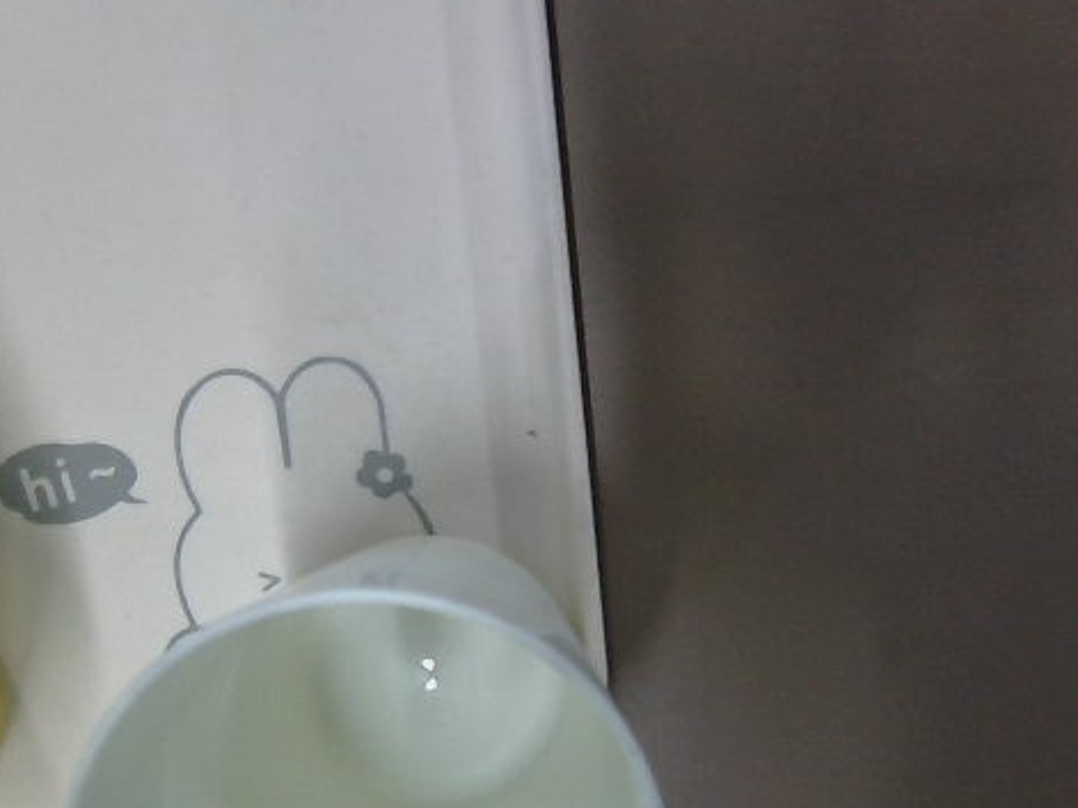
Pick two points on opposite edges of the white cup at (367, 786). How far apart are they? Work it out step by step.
Real size ≈ 7.2 cm
Edges: (76, 786), (653, 786)
Apparent size = 653 − 76 = 577 px
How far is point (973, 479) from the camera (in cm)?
21.3
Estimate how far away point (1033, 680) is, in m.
0.220
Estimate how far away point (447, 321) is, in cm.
20.5
